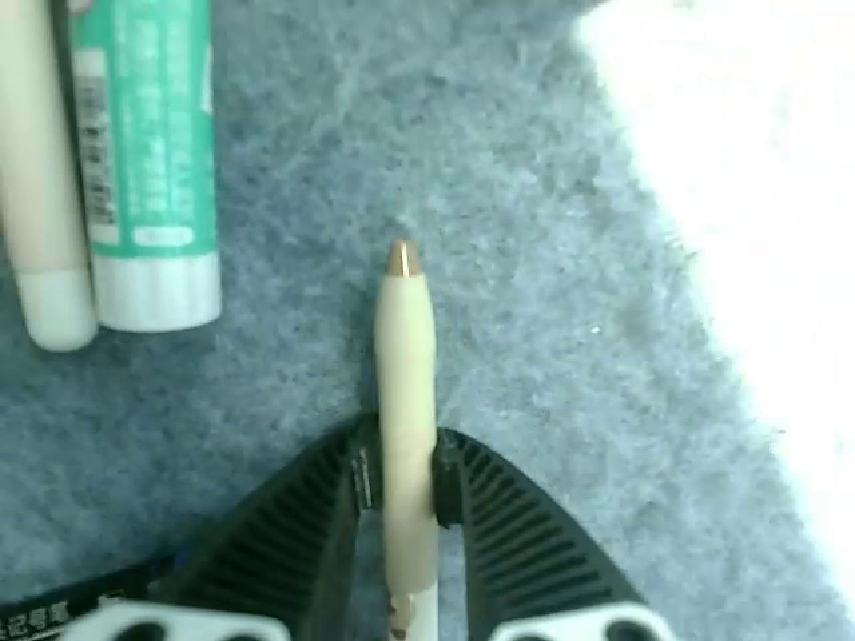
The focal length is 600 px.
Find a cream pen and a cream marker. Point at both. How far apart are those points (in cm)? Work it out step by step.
Cream pen: pixel (404, 362), depth ≈ 10.4 cm
Cream marker: pixel (40, 175), depth ≈ 9.8 cm
Gap in the image plane ≈ 6.6 cm
Depth gap = 10.4 - 9.8 = 0.6 cm
Distance = sqrt(gap in the image plane^2 + depth gap^2) = sqrt(6.6^2 + 0.6^2) = 6.6 cm
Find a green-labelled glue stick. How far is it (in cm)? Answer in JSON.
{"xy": [148, 148], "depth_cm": 8.9}
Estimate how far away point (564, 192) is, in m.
0.111
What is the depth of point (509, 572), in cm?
8.6
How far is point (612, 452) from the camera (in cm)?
12.7
